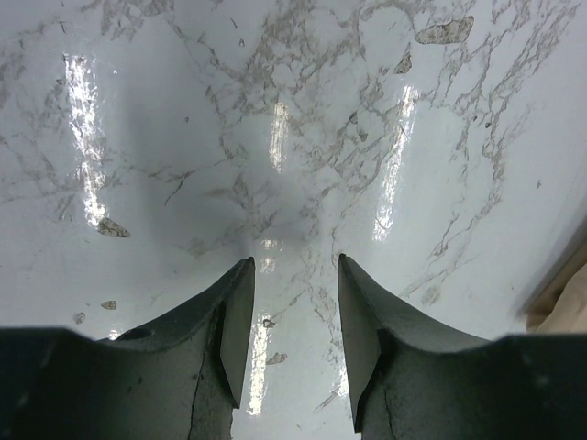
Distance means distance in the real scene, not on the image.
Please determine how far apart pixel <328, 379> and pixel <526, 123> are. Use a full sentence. The direct distance between pixel <328, 379> and pixel <526, 123> works out to 17.1 centimeters.
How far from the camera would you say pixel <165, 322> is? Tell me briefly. The camera's distance to pixel <165, 322> comes out to 8.2 centimeters.
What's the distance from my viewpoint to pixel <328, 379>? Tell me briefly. The distance from the camera to pixel <328, 379> is 20.7 centimeters.
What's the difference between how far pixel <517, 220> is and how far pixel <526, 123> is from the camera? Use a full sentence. Pixel <517, 220> is farther from the camera than pixel <526, 123> by 2.8 centimeters.
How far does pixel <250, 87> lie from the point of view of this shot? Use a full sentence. In this image, the depth of pixel <250, 87> is roughly 12.6 centimeters.
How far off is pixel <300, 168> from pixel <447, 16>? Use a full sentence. In the real scene, pixel <447, 16> and pixel <300, 168> are separated by 8.2 centimeters, point to point.
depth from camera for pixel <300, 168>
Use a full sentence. The estimated depth of pixel <300, 168> from the camera is 14.5 centimeters.
